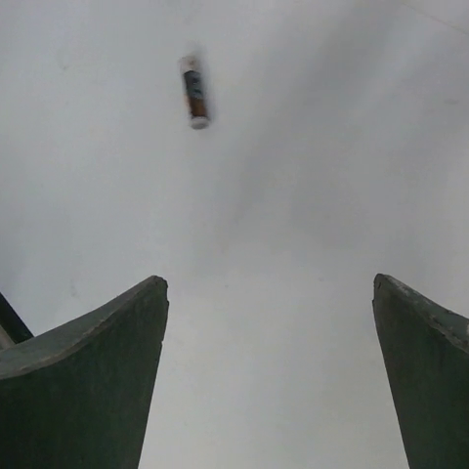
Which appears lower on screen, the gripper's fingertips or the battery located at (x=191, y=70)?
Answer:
the gripper's fingertips
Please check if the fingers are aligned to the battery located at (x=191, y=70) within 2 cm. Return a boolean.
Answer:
false
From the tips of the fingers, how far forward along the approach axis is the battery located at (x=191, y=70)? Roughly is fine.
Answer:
approx. 6 in
